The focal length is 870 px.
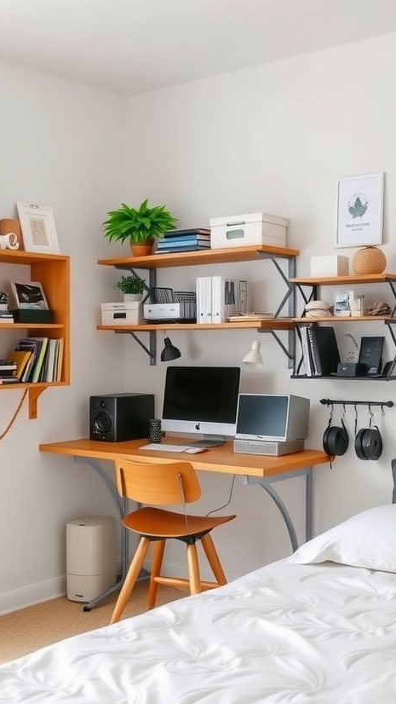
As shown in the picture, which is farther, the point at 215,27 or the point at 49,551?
the point at 49,551

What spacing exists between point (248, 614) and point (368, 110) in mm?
2500

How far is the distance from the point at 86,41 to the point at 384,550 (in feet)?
8.61

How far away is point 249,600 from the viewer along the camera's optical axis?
2.68 meters

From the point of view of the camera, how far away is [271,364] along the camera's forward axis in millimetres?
4434

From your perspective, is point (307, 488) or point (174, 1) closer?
point (174, 1)

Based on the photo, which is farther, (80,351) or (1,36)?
(80,351)

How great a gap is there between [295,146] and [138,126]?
42.1 inches

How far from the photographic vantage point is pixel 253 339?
449 cm

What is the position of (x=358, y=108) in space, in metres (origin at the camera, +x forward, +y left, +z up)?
(4.08, -0.75, 1.13)

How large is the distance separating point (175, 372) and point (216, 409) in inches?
13.1

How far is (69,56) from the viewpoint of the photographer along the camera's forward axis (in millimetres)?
4264

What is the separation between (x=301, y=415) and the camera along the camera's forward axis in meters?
4.16

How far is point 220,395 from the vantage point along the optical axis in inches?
174

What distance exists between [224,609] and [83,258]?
2.61m

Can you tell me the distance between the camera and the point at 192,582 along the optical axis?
3.77m

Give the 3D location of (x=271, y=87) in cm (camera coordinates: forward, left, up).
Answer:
(438, -37, 133)

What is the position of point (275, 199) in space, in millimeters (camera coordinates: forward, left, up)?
(4385, -388, 767)

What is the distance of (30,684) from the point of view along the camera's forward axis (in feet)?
6.68

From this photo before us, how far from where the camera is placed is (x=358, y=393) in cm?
413

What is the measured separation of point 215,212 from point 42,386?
1303 mm
